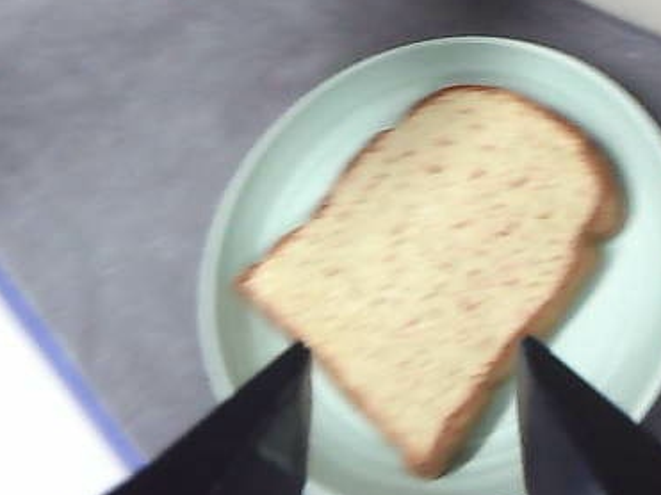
Depth of pixel x=642, y=355 from the viewer (cm)? Reply in plain English.

Around 28.4 centimetres.

What's the camera's distance to pixel x=581, y=187 (cm)? Reply in plain English.

Looks like 29.4 centimetres.

Find the depth of pixel x=227, y=113. Measure in cm. Reply in plain English.

42.2 centimetres from the camera.

does pixel x=48, y=170 sit closer to the lens than pixel x=253, y=239 does
Reply YES or NO.

NO

Tell me the distance from the viewpoint to pixel x=264, y=63. Measure in cm. Reply in plain English.

It's about 42.4 centimetres away.

how far pixel x=642, y=355 from pixel x=253, y=239
Measure in cm. Reply in plain English.

I'd say 17.2 centimetres.

What distance separates pixel x=227, y=113 from pixel x=264, y=63 (cm)? Reply in plain English.

Close to 3.3 centimetres.

